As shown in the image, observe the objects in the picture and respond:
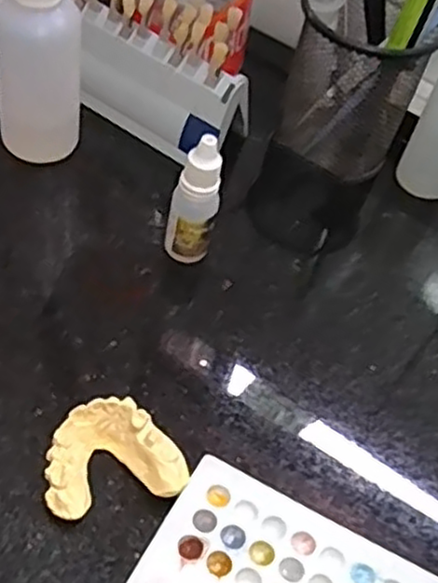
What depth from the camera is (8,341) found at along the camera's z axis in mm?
350

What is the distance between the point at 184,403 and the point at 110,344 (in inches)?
2.01

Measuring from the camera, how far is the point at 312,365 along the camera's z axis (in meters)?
0.371

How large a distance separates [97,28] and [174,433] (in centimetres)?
26.4

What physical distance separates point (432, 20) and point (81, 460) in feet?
1.084

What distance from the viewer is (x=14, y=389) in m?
0.332

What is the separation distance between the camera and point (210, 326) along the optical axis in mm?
376

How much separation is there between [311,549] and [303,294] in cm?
15.1

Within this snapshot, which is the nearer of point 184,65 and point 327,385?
point 327,385

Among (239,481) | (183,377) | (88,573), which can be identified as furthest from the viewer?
(183,377)

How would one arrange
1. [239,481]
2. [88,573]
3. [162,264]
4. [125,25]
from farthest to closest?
[125,25] > [162,264] > [239,481] > [88,573]

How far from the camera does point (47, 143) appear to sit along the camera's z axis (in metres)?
0.423

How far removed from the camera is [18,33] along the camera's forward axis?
14.89 inches

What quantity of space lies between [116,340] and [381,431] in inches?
5.55

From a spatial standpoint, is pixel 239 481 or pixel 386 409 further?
pixel 386 409

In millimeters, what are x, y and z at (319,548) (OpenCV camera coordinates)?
(43, 110, 297)

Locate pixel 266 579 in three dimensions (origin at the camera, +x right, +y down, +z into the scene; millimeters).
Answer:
(20, 119, 284)

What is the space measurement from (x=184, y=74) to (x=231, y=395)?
0.204 meters

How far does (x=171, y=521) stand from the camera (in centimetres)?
29.1

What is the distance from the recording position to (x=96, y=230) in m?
0.408

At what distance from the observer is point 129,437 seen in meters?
0.312

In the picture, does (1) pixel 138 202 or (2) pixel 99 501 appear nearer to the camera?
(2) pixel 99 501

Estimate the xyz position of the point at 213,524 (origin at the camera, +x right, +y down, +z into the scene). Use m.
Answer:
(-0.002, 0.100, 0.294)
